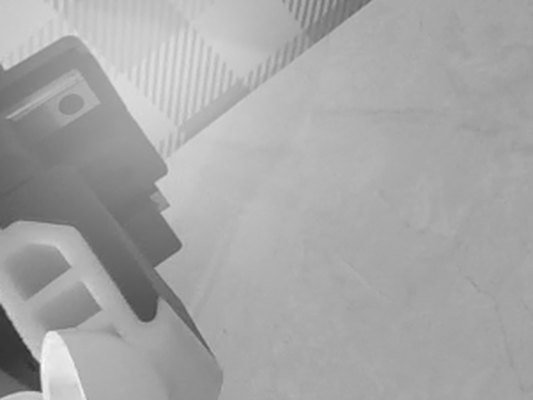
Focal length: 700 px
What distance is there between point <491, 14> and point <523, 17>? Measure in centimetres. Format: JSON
{"result_cm": 3.1}
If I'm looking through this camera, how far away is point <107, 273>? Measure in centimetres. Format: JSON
{"result_cm": 14.0}
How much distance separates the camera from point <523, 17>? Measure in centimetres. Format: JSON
{"result_cm": 53.9}
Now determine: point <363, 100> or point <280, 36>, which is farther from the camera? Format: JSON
{"result": "point <280, 36>"}
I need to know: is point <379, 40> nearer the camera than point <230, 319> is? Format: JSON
{"result": false}
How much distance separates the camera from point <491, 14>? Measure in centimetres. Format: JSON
{"result_cm": 56.3}
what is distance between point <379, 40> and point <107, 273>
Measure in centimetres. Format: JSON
{"result_cm": 53.7}
